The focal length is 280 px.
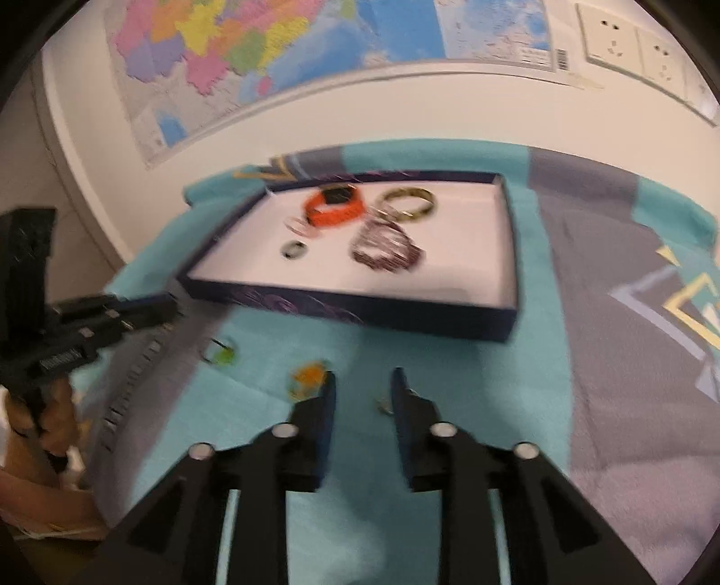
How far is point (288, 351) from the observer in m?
0.181

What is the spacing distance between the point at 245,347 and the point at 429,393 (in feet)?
0.445

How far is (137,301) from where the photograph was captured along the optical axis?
0.142m

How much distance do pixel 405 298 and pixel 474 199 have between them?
0.182m

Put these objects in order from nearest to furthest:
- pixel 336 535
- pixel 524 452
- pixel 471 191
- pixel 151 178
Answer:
pixel 524 452 < pixel 336 535 < pixel 471 191 < pixel 151 178

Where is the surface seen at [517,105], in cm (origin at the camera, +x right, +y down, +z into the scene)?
(18.8, -25.0, 22.4)

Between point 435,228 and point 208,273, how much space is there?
0.769 feet

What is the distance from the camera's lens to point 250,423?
0.491ft

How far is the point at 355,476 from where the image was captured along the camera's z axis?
0.392 feet

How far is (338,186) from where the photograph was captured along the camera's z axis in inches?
11.39

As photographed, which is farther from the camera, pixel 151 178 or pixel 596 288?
pixel 151 178

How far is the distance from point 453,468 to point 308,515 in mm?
93

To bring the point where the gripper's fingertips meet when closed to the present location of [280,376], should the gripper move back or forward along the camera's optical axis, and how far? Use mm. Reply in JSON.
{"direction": "forward", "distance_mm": 40}

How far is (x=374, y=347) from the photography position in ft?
0.555

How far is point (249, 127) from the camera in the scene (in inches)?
14.79

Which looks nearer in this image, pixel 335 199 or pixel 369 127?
pixel 335 199

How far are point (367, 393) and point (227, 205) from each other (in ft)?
1.461

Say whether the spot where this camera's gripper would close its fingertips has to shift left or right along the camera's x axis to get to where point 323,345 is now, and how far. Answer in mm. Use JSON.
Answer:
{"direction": "left", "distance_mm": 26}

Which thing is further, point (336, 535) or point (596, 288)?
point (596, 288)

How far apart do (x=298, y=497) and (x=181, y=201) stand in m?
0.766

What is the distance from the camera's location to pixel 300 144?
37.7 cm

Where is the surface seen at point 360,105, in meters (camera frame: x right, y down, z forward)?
(-0.003, -0.283, 0.302)

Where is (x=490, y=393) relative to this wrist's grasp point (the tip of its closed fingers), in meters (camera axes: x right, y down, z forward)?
(0.067, 0.008, 0.002)

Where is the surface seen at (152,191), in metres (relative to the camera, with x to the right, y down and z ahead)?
(-0.638, -0.363, 0.601)

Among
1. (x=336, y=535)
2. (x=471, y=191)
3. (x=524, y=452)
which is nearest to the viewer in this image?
(x=524, y=452)

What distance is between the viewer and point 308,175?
0.395 m

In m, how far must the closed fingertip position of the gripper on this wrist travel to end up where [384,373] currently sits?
0.029
